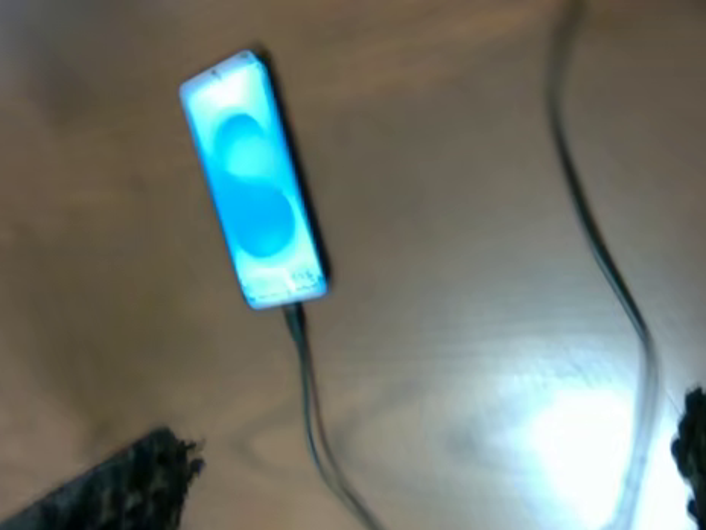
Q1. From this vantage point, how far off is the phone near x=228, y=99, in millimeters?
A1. 319

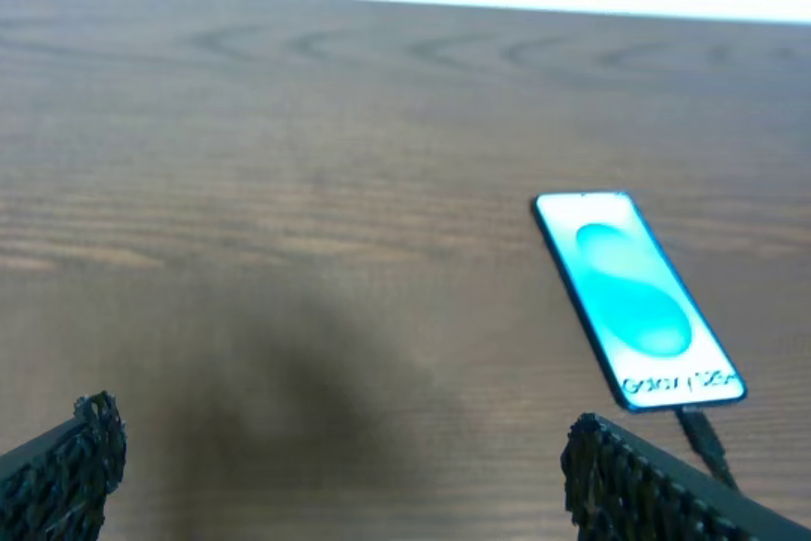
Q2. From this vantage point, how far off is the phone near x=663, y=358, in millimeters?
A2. 272

